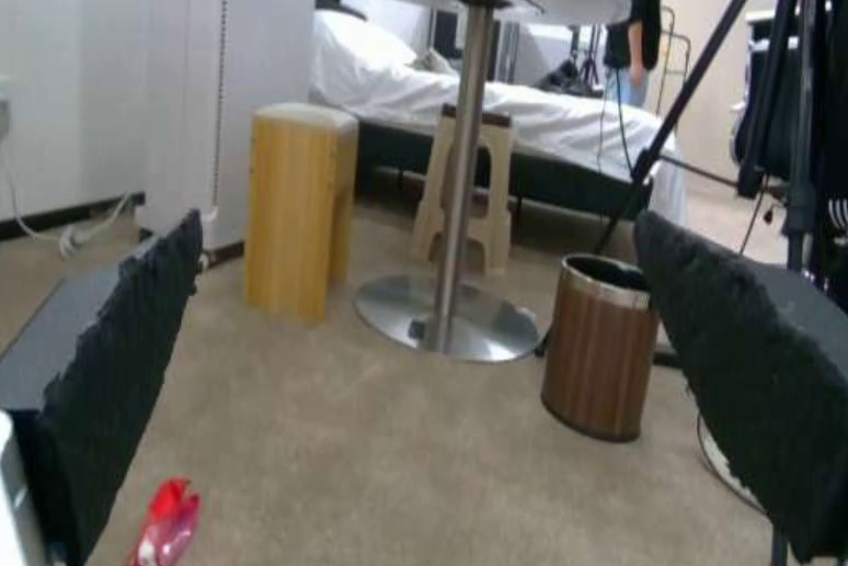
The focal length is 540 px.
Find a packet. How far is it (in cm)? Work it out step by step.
Position in the image: (152, 543)
Opposite edges: (134, 550), (174, 565)
Apparent span = √((174 − 134)² + (565 − 550)²) = 43 px
Real span ≈ 5.6 cm
Distance from the camera = focal length × real span ÷ apparent span = 540 × 5.6 ÷ 43 = 70.3 cm
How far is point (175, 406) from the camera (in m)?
1.018
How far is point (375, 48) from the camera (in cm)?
274.5
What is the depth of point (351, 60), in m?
2.703
